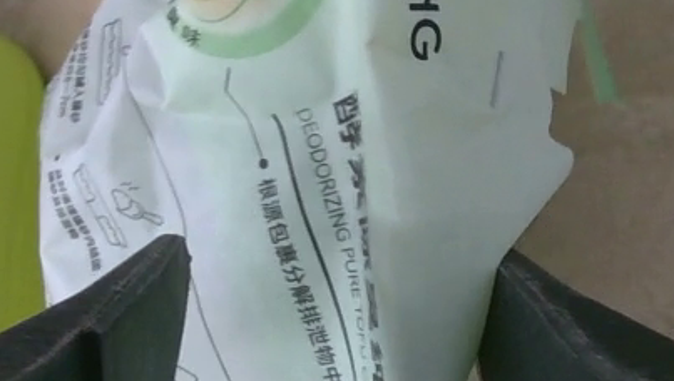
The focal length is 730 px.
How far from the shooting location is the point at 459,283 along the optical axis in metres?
0.130

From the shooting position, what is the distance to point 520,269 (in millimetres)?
120

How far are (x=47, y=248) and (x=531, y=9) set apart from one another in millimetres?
144

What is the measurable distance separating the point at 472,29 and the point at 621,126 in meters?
0.119

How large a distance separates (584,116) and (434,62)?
12.5cm

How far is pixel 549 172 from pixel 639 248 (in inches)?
4.42

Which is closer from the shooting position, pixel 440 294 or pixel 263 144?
pixel 440 294

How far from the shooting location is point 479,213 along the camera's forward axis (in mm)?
129

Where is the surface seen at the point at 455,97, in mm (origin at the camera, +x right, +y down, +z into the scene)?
(21, -16, 127)

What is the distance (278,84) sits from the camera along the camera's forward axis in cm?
15.7

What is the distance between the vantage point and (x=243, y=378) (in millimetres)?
177

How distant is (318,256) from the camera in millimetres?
163

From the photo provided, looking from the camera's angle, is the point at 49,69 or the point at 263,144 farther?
the point at 49,69

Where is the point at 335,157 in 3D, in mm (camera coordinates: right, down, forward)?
(0, -7, 155)

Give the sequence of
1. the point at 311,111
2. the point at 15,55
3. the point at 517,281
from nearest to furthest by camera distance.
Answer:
the point at 517,281, the point at 311,111, the point at 15,55

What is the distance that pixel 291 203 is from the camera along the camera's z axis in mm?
162

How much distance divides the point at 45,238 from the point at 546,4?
0.145 meters

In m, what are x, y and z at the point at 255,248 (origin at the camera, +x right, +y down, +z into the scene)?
(-0.019, 0.013, 0.168)

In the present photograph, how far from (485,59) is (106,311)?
7.6cm

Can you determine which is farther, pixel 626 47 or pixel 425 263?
pixel 626 47

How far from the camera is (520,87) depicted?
0.130 m

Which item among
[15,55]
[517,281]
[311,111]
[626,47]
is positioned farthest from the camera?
[15,55]

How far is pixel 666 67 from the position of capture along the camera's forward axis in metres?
0.218
